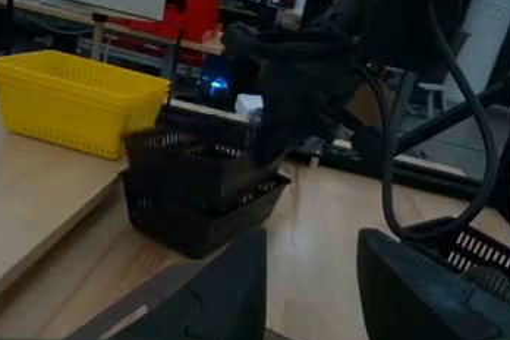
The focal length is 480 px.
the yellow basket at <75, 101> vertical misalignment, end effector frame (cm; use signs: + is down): 3.9
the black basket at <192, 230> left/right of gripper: left
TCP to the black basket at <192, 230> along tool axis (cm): 27.2
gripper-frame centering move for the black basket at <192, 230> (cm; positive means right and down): [-8.3, 13.3]
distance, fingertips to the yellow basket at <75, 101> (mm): 420
